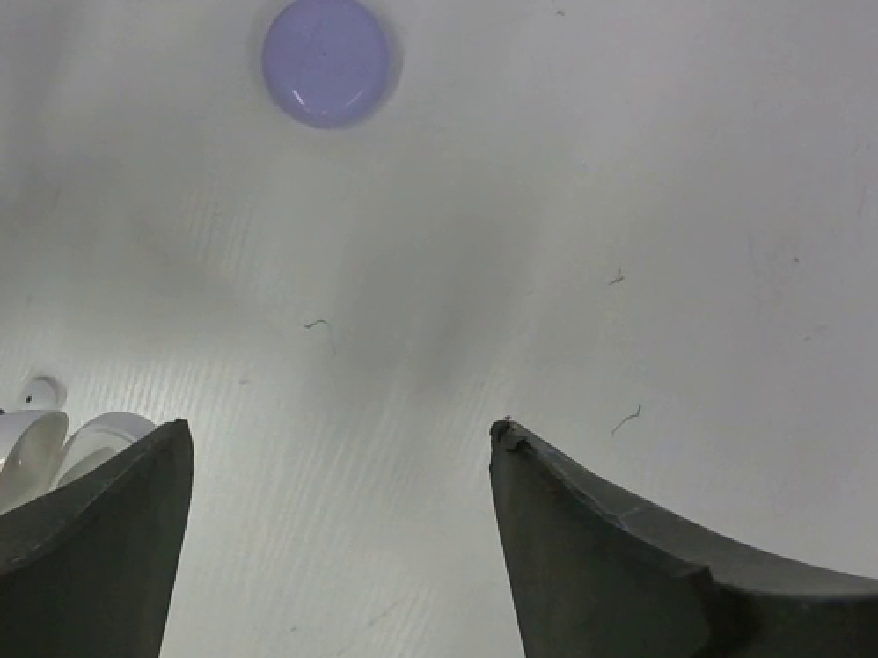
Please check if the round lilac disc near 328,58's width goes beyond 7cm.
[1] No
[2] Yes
1
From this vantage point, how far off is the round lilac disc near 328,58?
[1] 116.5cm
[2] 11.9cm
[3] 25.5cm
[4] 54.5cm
3
